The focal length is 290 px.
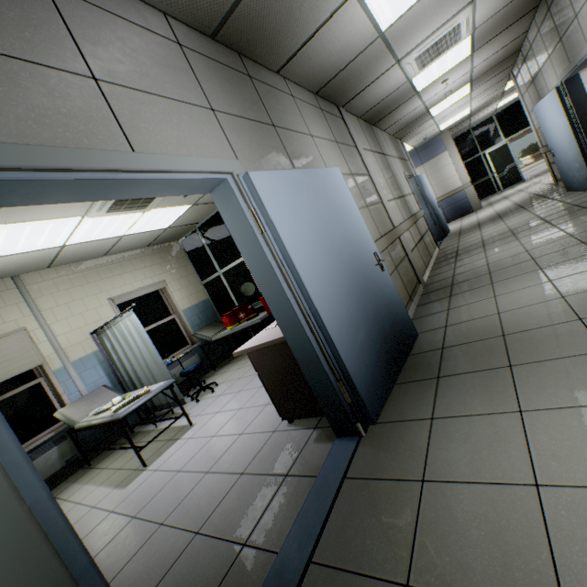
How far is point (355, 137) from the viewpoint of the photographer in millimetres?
4883

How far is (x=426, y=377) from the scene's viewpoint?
247cm

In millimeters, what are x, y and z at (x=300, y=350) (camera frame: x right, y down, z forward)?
(50, 418, 2143)

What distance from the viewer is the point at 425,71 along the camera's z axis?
16.6 ft

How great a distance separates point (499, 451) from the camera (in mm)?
1527

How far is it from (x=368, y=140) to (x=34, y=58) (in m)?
5.47

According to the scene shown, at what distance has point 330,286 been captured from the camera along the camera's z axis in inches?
90.4

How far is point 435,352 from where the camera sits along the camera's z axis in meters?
2.79

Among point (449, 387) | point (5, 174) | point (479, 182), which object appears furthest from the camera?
point (479, 182)

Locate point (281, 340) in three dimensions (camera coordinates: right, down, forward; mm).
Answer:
(-102, 390, 2422)

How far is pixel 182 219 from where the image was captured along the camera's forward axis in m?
6.26

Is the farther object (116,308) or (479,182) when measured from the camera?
(479,182)

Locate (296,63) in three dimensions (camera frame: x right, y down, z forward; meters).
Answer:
(0.04, -2.52, 3.21)

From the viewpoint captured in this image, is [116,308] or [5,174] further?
[116,308]

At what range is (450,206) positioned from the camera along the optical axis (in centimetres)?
1190

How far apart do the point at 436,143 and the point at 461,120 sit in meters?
1.05

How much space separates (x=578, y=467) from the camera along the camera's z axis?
1.28 meters

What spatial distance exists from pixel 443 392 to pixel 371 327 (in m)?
0.72

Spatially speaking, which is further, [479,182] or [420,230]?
[479,182]

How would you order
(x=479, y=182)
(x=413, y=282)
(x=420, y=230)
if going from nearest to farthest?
1. (x=413, y=282)
2. (x=420, y=230)
3. (x=479, y=182)

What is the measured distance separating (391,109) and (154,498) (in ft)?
24.3

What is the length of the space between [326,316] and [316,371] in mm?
399

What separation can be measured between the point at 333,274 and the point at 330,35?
8.58ft
